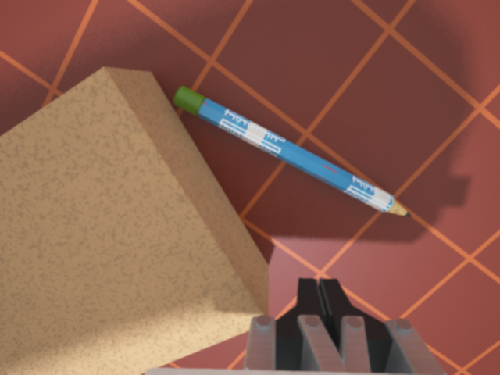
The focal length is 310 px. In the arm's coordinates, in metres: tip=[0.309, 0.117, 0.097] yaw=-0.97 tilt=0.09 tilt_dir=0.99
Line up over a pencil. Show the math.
Pencil: at (286, 151)
Spot straight below the gripper: (301, 234)
Gap right in the picture ≈ -0.012 m
Gap up in the picture ≈ 0.050 m
Picture right, in the arm's axes = (cos(yaw), sin(yaw)) = (cos(-0.97), sin(-0.97)) = (0.565, -0.825)
Picture up, in the arm's axes = (-sin(yaw), cos(yaw)) = (0.825, 0.565)
Move = gap right × picture right + gap up × picture up = -0.012 × (0.565, -0.825) + 0.050 × (0.825, 0.565) = (0.034, 0.038) m
Goal = tip + move = (0.309, 0.117) + (0.034, 0.038) = (0.343, 0.155) m
Length of the move = √(0.034² + 0.038²) = 0.051 m
Lined up before the move (within 0.02 m)? 0.051 ≥ 0.02, so no
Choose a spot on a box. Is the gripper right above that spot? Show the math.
Box: at (116, 237)
Spot straight below the gripper: (301, 234)
Gap right in the picture ≈ -0.082 m
Gap up in the picture ≈ 0.020 m
Picture right, in the arm's axes = (cos(yaw), sin(yaw)) = (cos(-0.97), sin(-0.97)) = (0.565, -0.825)
Picture up, in the arm's axes = (-sin(yaw), cos(yaw)) = (0.825, 0.565)
Move = gap right × picture right + gap up × picture up = -0.082 × (0.565, -0.825) + 0.020 × (0.825, 0.565) = (-0.030, 0.079) m
Goal = tip + move = (0.309, 0.117) + (-0.030, 0.079) = (0.279, 0.196) m
Length of the move = √((-0.030)² + 0.079²) = 0.085 m
Lined up (within 0.02 m)? 0.085 ≥ 0.02, so no
